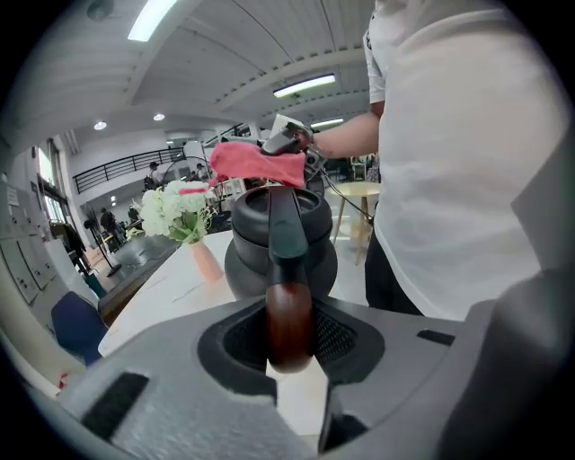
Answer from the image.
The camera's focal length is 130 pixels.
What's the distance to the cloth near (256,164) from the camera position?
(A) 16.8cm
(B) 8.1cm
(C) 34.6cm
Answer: A
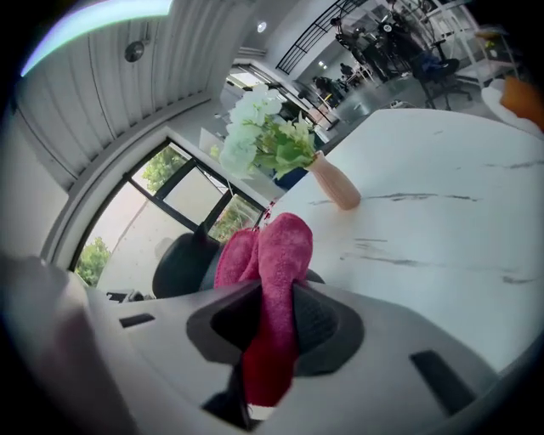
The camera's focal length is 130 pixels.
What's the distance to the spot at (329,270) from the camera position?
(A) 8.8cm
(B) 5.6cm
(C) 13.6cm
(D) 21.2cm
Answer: D
